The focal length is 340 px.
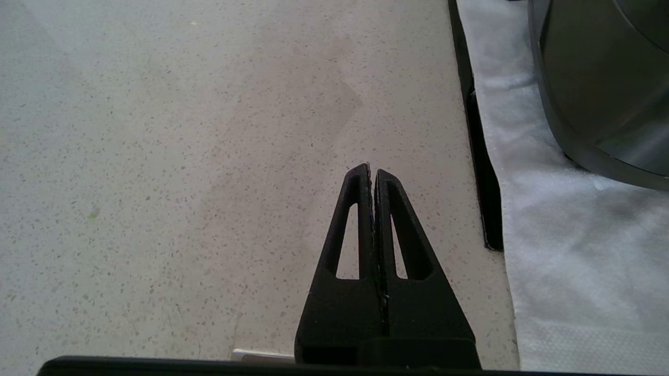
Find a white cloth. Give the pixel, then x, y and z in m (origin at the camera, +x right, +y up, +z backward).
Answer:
(575,235), at (0.220, -0.039, -0.308)

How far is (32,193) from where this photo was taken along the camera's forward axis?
355 millimetres

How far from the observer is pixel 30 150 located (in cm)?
38.2

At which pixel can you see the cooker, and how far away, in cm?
[601, 94], 27.9 cm

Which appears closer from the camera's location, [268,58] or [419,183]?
[419,183]

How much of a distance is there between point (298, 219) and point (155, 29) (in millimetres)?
373

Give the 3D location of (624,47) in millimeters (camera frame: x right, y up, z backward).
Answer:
(211, 107, -245)

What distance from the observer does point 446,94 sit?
16.03 inches

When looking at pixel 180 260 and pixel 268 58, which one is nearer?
pixel 180 260

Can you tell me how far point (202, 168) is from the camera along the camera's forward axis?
0.36m

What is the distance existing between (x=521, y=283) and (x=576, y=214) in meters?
0.09

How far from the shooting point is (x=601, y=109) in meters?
0.28

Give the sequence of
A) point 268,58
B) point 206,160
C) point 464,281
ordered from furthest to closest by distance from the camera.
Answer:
point 268,58, point 206,160, point 464,281

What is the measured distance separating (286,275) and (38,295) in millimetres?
227

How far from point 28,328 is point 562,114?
20.46 inches

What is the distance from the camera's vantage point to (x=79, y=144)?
384 millimetres

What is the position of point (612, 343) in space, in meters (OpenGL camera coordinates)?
(0.223, -0.121, -0.271)

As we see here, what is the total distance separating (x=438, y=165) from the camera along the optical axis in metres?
0.36

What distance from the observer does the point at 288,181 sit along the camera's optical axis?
1.154 feet
